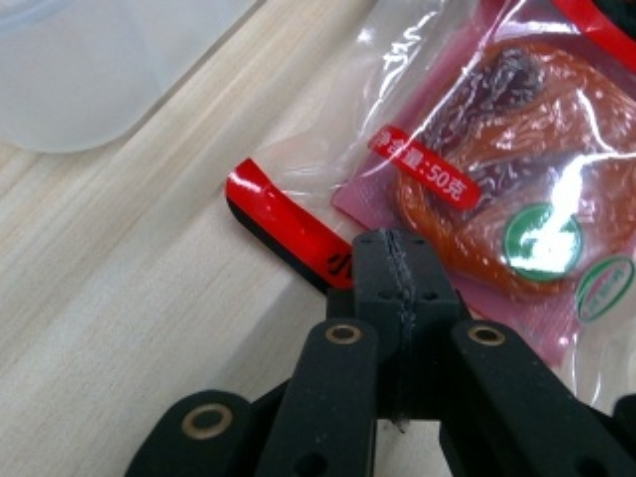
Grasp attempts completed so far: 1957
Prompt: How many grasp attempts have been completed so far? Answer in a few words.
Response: 1957 grasp attempts

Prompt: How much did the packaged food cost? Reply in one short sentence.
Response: I can't tell its price from the photo.

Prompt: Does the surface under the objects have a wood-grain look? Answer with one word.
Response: Yes

Prompt: Distance of the packet @ column 525, row 189 from the lens (mm)?
Response: around 82 millimeters

Prompt: Using depth, how far is pixel column 265, row 291 from the point @ column 48, row 68 (mm)?
Response: around 65 millimeters

Prompt: What's the z-distance of the point @ column 48, row 68 from the camera (mm)?
Response: around 85 millimeters

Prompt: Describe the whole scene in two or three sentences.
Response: A black gripper reaches in from the bottom of the view over a pale wood-grain surface. On the right is a shiny, partly clear plastic packet with a brownish-orange food item inside and red and green labels. Part of a translucent plastic container shows at the top left.

